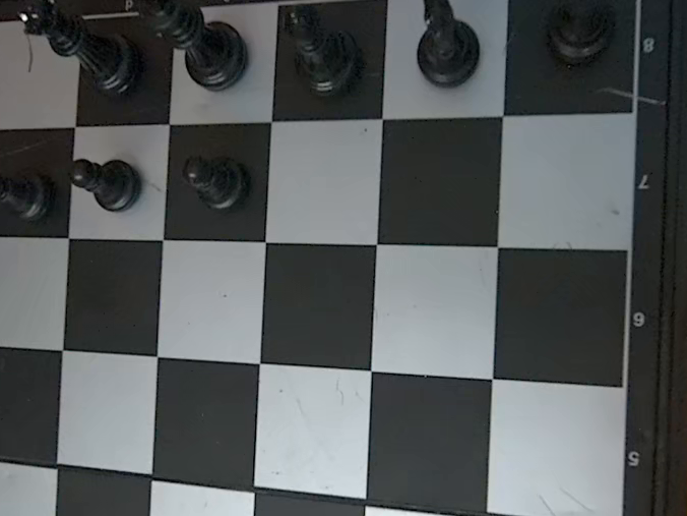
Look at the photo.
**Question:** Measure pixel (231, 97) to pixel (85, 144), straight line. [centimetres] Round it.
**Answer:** About 5 centimetres apart.

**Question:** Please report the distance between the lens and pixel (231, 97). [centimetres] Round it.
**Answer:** Roughly 22 centimetres.

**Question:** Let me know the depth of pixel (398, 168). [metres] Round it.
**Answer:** It's about 0.21 metres away.

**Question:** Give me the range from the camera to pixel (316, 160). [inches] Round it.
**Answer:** That's 8 inches.

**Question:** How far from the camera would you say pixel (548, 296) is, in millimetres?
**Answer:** Depth: 192 millimetres.

